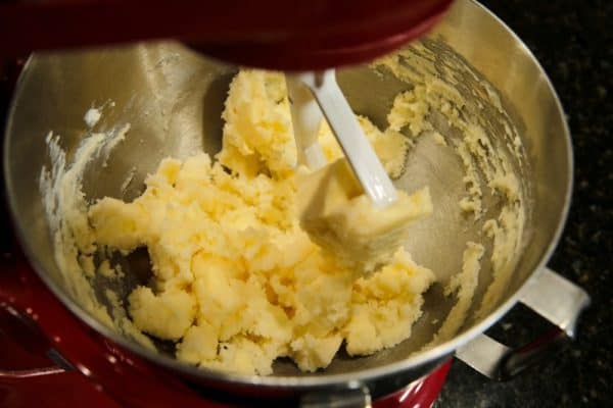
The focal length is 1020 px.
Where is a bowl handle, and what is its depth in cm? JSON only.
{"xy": [540, 349], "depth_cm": 39.8}
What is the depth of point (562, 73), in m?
0.591
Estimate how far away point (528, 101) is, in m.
0.427
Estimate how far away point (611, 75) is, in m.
0.591
